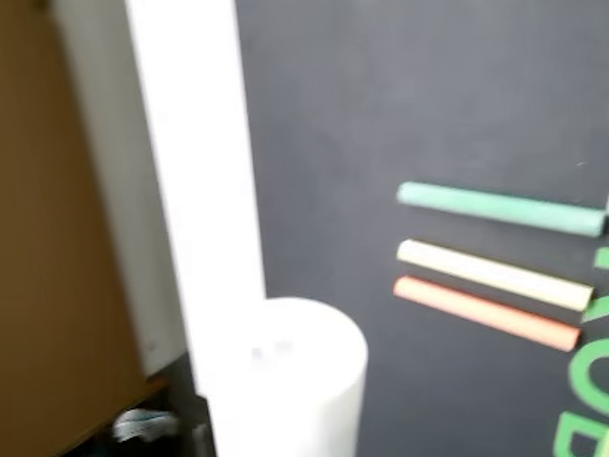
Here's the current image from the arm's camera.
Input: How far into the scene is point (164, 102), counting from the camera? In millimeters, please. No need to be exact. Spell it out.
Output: three hundred eighteen millimetres
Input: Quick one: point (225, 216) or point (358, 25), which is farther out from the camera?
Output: point (225, 216)
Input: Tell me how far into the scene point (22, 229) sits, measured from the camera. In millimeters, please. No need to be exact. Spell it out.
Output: three hundred eighty-one millimetres
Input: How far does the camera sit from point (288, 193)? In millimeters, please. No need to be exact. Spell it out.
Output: two hundred eighty-four millimetres
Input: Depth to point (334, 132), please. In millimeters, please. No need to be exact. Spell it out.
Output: two hundred fifty-five millimetres
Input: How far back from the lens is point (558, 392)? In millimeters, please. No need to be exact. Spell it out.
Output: two hundred twenty-seven millimetres
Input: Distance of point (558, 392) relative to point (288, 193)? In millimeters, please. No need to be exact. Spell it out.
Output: one hundred sixty-five millimetres
